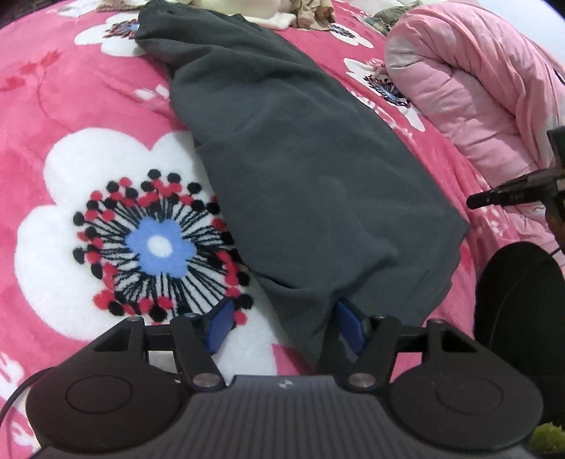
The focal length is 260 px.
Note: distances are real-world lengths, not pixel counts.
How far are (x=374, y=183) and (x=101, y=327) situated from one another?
0.247m

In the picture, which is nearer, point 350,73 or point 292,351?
point 292,351

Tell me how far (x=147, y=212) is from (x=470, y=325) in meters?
0.344

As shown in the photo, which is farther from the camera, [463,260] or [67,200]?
[463,260]

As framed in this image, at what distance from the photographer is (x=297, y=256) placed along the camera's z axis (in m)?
0.161

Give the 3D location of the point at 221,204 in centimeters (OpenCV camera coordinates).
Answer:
(-4.2, -2.3, 16.6)

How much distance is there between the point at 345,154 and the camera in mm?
230

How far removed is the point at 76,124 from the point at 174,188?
0.130m

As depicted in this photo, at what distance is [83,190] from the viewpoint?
0.151m

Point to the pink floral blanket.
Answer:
(53, 105)

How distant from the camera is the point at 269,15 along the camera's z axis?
0.401m

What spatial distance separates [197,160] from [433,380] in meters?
0.211

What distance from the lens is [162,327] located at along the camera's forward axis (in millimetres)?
91

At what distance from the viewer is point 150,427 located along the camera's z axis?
0.130 feet

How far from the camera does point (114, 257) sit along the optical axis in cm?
14.5

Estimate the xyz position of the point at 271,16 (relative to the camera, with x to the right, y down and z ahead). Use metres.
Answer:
(-0.035, -0.477, 0.404)

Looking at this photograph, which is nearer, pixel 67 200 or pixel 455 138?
pixel 67 200

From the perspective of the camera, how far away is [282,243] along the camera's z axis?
163mm
